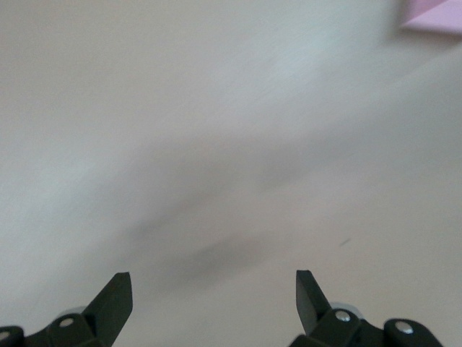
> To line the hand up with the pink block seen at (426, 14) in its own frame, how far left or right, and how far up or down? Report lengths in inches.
The alignment correction needed for the pink block seen at (426, 14) in the tool frame is 7.1 in right and 7.4 in up.
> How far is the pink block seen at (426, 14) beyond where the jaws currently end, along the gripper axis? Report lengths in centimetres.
9.7 cm forward.
